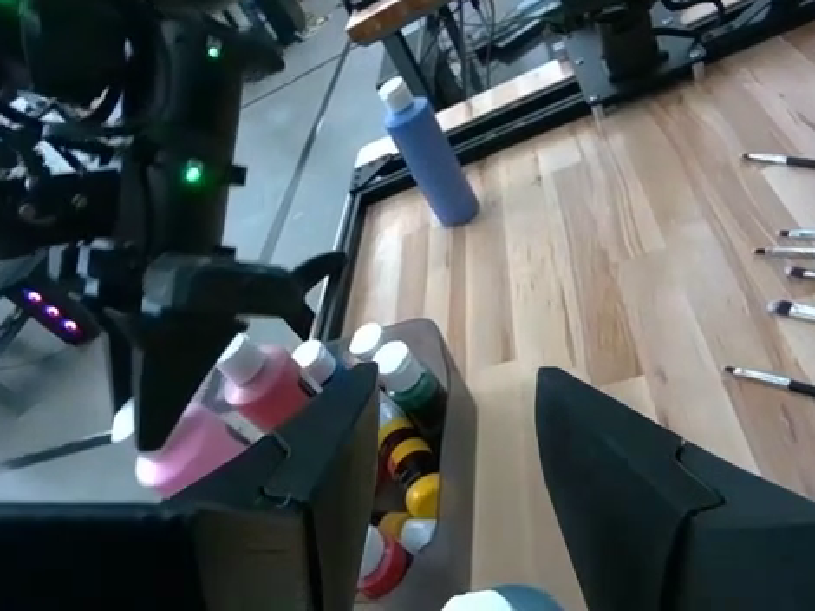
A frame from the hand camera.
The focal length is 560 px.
If the goal is to get the white cap at (241, 360) farther from the photo's vertical midline, should I tap its right or left side?
=> right
Pulling the pink bottle at (269, 393) toward the side edge of the photo it's closest to: left or right?
=> left
Once the photo is flipped top to bottom, which side of the frame holds the pink bottle at (269, 393), right or left?
=> left
